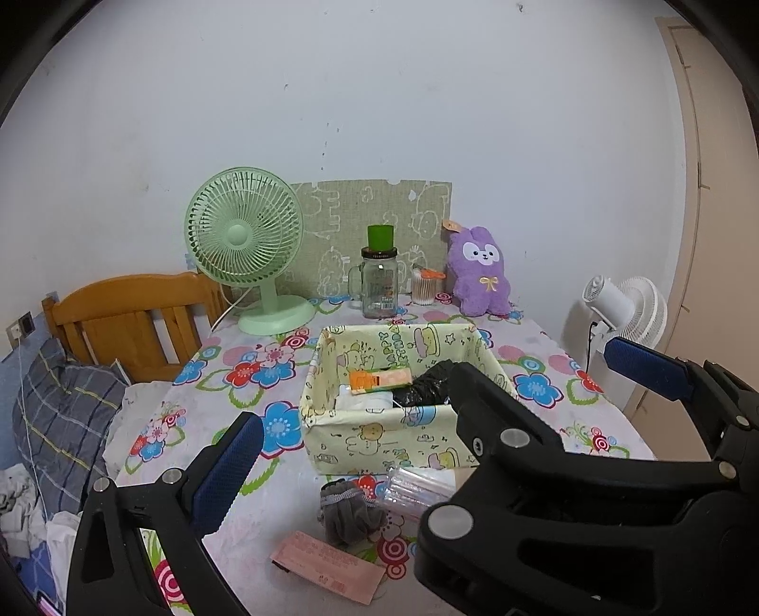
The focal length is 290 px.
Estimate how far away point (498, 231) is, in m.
0.679
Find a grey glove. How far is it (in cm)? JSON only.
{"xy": [349, 514], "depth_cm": 20.9}
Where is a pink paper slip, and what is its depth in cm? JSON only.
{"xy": [328, 566], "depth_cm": 17.7}
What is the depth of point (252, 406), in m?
0.367
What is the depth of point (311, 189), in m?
0.596
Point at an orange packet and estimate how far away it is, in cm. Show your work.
Pixel: (380, 379)
Edge pixels: (349, 383), (411, 375)
Apparent span = sqrt((411 - 349)^2 + (383 - 375)^2) = 63 px
Physical span: about 7.1 cm
Depth = focal length * physical span / apparent span = 290 * 7.1 / 63 = 32.7 cm
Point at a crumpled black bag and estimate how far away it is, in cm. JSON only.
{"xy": [425, 386], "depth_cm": 34.5}
